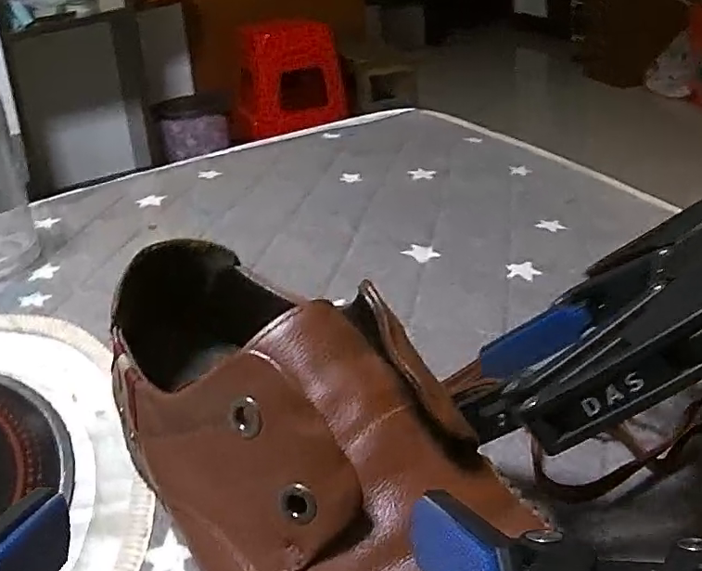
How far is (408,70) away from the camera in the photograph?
2499 millimetres

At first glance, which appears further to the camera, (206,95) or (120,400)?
(206,95)

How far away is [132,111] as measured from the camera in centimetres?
221.3

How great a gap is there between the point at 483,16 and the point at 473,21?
92mm

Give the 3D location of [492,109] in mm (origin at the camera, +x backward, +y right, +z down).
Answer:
(-3126, 675, -819)

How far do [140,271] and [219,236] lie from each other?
218mm

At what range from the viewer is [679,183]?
7.778ft

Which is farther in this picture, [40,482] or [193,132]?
[193,132]

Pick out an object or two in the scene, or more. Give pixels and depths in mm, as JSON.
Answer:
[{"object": "brown leather shoe", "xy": [319, 460], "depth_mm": 180}, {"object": "round recessed hob", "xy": [96, 432], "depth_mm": 307}]

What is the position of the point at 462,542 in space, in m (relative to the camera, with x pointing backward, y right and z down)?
(-0.117, 0.021, 0.045)

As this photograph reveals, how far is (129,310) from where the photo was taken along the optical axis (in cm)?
26.0

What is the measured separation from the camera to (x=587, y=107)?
3195 millimetres

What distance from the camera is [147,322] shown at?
27.2 cm

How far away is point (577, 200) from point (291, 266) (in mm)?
239

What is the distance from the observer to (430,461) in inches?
7.64

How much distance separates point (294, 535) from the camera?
183mm

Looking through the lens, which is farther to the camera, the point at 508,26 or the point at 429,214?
the point at 508,26

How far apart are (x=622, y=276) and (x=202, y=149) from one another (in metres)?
2.003
